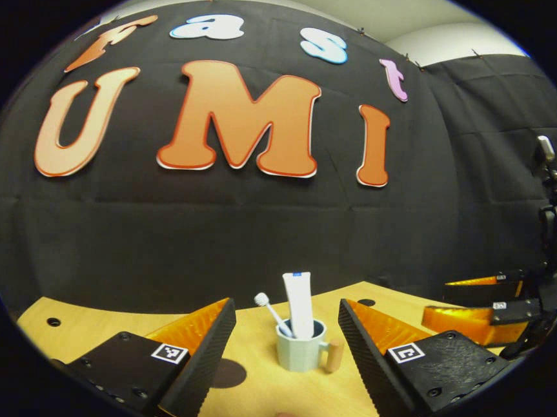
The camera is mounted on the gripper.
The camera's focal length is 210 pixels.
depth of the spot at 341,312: 13.0 cm.
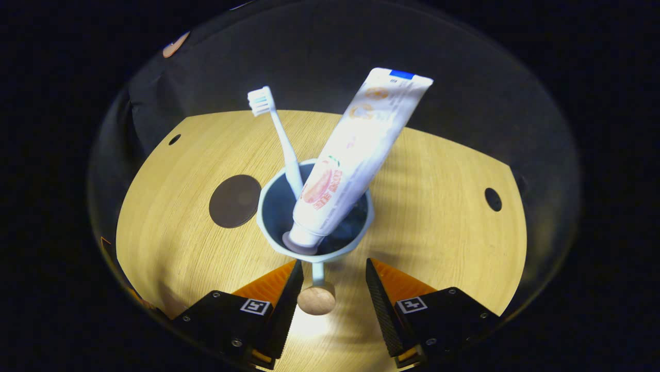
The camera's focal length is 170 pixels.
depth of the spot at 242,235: 22.1 cm.
